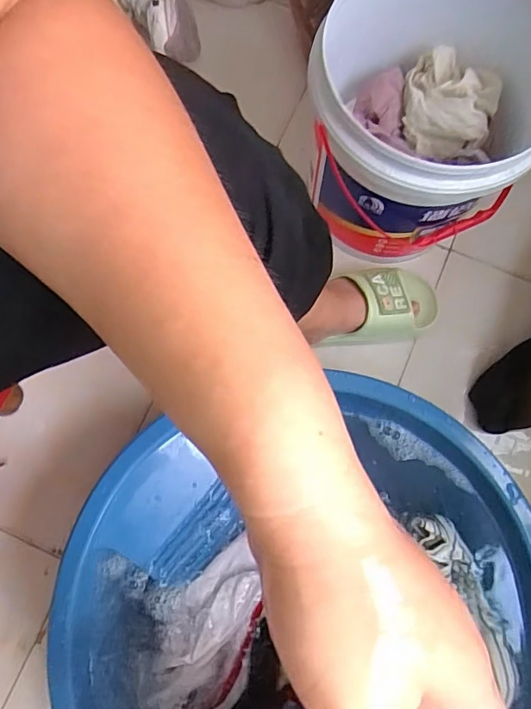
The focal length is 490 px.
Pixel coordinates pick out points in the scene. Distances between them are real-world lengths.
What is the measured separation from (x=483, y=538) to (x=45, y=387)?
571 mm

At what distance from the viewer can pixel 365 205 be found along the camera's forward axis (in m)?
0.562

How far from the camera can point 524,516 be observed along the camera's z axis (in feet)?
1.633

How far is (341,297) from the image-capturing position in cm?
62.7

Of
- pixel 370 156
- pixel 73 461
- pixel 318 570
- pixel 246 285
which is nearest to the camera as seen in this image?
pixel 318 570

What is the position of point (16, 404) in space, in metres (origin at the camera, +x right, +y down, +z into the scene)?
(-0.339, 0.069, 0.664)

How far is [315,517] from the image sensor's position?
0.452 feet

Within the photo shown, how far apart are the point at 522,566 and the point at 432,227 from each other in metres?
0.389

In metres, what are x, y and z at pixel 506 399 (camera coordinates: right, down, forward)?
(0.328, 0.062, 0.663)

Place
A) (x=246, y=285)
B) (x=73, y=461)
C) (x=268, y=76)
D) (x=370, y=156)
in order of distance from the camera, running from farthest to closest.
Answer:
(x=268, y=76) → (x=73, y=461) → (x=370, y=156) → (x=246, y=285)

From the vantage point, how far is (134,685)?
0.483 m

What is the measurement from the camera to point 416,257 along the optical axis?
2.370 feet

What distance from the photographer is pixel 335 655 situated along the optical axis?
129 mm

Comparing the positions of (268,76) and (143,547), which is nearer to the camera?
(143,547)

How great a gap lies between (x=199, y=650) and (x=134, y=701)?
0.077 meters

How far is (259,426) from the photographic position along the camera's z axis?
5.56 inches

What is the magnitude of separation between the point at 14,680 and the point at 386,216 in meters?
0.713

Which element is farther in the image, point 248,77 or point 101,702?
point 248,77

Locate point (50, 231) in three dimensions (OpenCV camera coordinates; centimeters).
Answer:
(-7.6, -4.3, 17.2)

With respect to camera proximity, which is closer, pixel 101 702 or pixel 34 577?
pixel 101 702

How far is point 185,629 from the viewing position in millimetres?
496

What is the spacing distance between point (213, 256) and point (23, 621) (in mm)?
644

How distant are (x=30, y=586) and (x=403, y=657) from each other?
0.623 m
